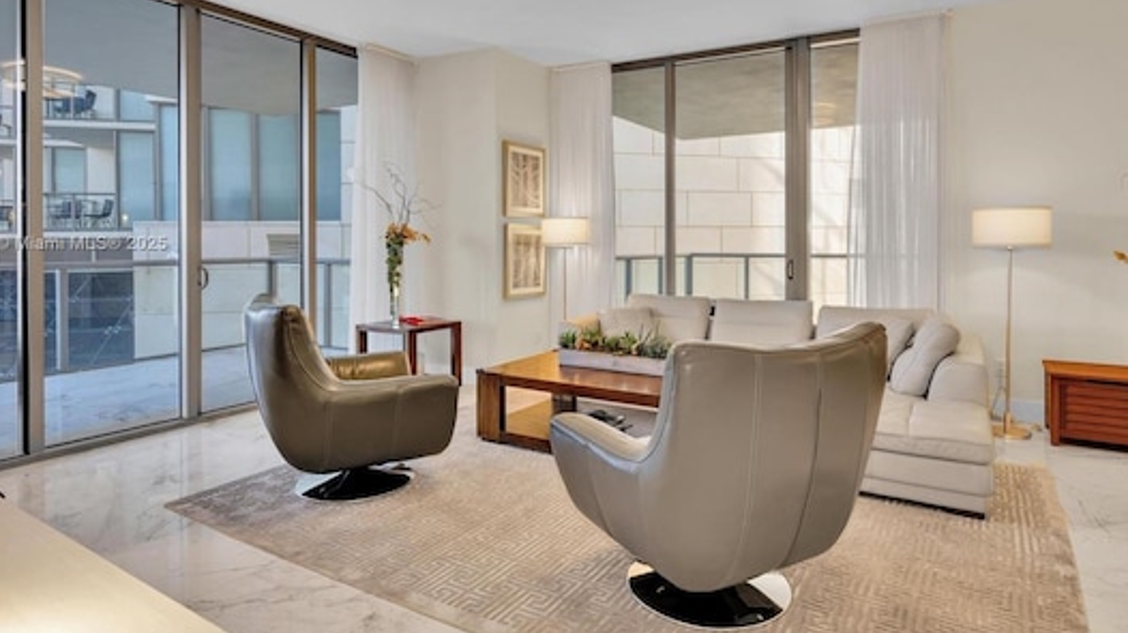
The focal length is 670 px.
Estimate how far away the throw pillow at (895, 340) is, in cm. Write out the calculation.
Edge pixels: (882, 316), (892, 366)
Real size ≈ 31.0 cm
Size in the image = sqrt((892 - 882)^2 + (366 - 316)^2) = 51 px
Depth = focal length * real size / size in the image = 670 * 31.0 / 51 = 407.3 cm
